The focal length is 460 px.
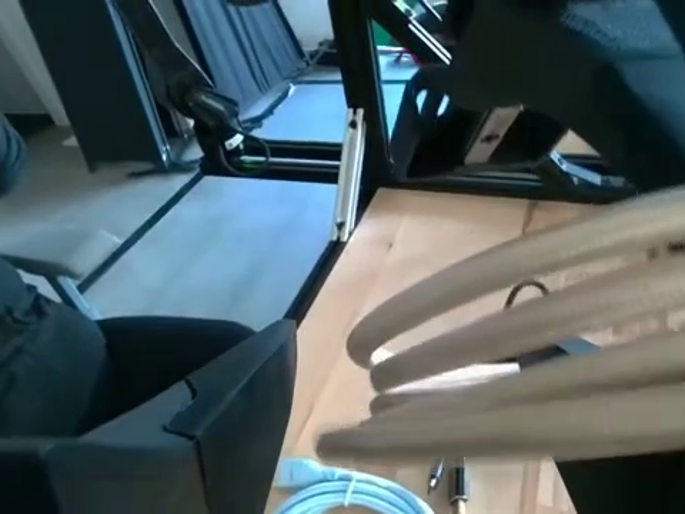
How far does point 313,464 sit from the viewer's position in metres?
0.325

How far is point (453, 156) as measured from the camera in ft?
0.511

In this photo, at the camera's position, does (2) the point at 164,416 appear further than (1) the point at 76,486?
Yes

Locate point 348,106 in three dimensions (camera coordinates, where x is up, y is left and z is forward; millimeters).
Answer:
(178, -8, 546)

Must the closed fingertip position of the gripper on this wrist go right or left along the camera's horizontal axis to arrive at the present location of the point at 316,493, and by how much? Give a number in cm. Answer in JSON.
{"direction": "left", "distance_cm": 3.5}

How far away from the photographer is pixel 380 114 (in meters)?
0.533

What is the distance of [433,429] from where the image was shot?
0.073 meters

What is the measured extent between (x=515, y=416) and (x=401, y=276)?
0.411m

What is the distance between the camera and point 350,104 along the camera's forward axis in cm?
54.5

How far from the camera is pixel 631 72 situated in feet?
0.242

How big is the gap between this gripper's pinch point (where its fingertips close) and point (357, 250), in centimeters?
41.4

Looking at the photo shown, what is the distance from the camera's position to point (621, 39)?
0.255 feet

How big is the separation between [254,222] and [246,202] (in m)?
0.187

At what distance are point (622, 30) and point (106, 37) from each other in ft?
9.391

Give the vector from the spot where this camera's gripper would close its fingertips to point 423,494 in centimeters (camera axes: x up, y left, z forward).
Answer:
(-14.4, -3.8, 20.3)

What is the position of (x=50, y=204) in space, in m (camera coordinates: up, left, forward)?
(0.280, 1.563, 2.568)

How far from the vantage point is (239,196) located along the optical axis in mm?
2274

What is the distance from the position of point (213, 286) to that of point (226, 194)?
2.154 feet

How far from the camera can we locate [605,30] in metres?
0.079

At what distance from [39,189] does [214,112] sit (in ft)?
8.799

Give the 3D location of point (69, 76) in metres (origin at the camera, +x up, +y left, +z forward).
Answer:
(0.986, 1.487, 2.602)

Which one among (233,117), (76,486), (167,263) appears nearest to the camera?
(76,486)

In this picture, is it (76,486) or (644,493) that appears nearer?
(76,486)

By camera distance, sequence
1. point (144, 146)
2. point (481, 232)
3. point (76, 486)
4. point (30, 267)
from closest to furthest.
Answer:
1. point (76, 486)
2. point (481, 232)
3. point (30, 267)
4. point (144, 146)

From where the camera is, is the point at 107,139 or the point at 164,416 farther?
the point at 107,139

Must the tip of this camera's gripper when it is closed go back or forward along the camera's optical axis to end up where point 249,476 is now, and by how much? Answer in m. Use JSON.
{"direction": "back", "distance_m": 0.033}

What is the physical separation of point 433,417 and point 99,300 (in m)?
2.034
